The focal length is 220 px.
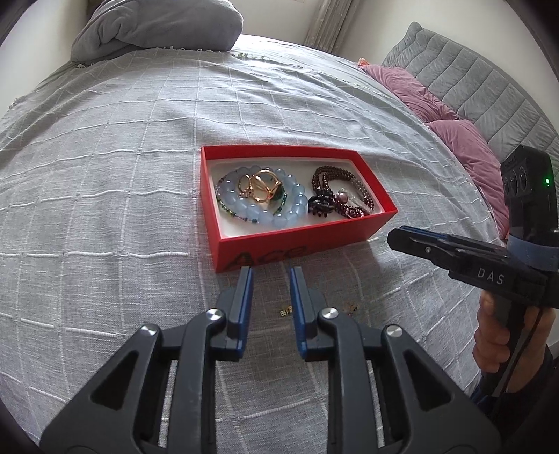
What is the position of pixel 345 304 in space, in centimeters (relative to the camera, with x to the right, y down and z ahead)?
(7.0, 7.9, 18.1)

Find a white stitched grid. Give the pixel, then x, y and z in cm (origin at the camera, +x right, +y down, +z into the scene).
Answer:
(115, 196), at (-15.8, -2.4, 17.8)

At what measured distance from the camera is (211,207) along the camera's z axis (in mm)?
146

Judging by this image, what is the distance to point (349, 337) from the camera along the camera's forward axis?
6.2 centimetres

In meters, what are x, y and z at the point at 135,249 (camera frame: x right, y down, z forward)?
(-0.116, 0.025, 0.159)

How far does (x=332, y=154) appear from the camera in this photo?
0.744 feet

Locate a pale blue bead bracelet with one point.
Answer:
(292,190)

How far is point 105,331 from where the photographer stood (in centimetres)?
11.3

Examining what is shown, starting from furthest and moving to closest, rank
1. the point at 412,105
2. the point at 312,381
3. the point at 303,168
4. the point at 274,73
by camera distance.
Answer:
the point at 412,105 → the point at 274,73 → the point at 303,168 → the point at 312,381

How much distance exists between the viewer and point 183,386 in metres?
0.04

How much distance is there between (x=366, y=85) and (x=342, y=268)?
0.95m

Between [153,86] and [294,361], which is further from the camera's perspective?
[153,86]

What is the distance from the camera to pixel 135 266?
0.495ft

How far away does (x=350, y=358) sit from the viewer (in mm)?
53

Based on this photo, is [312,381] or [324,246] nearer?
[312,381]

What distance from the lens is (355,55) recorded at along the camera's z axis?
1686 millimetres

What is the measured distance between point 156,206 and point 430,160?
64.0cm

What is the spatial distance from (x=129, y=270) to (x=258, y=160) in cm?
15.2

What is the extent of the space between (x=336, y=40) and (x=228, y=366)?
274.7 centimetres
